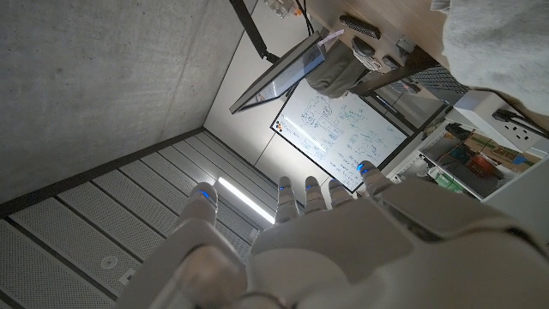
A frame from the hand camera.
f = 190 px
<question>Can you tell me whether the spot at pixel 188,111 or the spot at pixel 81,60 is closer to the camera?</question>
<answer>the spot at pixel 81,60</answer>
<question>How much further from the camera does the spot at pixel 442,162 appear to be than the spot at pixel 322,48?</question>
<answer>116 cm</answer>
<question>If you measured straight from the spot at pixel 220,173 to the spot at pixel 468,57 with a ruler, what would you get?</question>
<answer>216 cm</answer>
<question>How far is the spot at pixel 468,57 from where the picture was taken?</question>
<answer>21 cm</answer>
